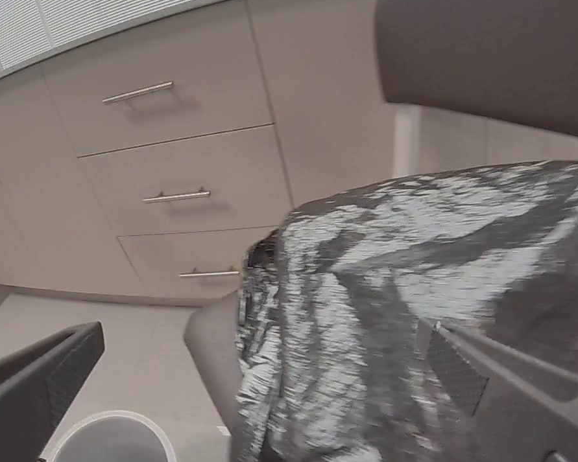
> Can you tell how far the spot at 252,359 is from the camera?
About 30.4 cm from the camera.
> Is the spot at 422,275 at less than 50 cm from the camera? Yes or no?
yes
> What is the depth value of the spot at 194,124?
57.3 cm or so.
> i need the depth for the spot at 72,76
It's 51.9 cm away.
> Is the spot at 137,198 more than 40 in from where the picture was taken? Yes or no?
no
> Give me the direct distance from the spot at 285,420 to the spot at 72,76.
About 65.8 cm, straight-line.
